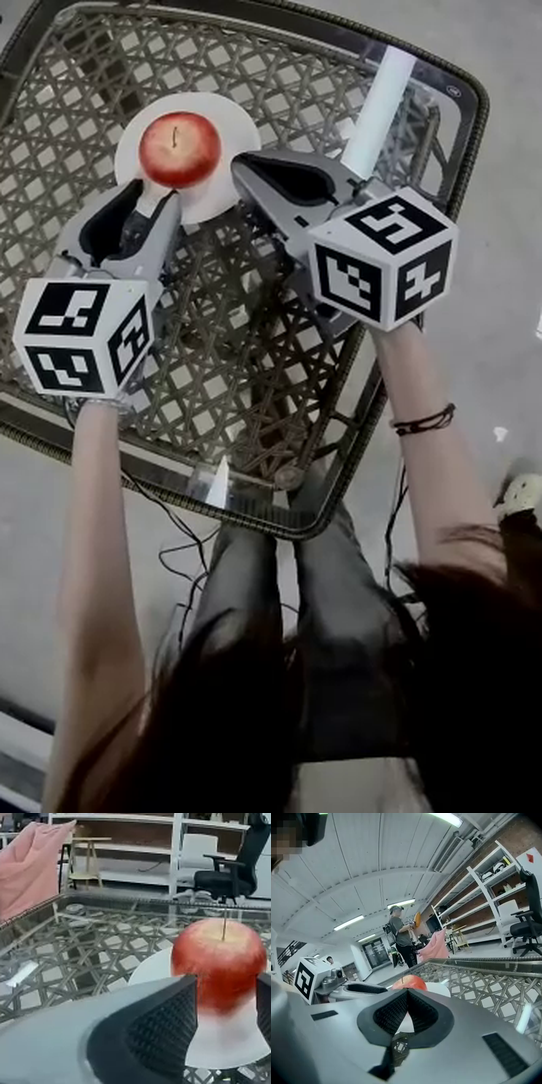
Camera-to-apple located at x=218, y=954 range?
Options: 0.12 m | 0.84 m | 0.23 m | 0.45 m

0.12 m

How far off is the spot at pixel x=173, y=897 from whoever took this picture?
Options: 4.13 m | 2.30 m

2.30 m

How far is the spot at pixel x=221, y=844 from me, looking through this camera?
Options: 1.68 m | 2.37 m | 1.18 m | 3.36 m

2.37 m

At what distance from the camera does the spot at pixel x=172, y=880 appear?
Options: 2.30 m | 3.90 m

2.30 m

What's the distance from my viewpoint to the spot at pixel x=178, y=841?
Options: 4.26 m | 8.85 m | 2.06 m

2.06 m

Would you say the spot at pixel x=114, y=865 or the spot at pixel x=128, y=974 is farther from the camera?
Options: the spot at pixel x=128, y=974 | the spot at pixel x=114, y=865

the spot at pixel x=114, y=865

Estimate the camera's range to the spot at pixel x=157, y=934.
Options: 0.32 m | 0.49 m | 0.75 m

0.32 m

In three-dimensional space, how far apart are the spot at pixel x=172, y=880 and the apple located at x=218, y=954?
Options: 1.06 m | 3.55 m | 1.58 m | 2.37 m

2.37 m

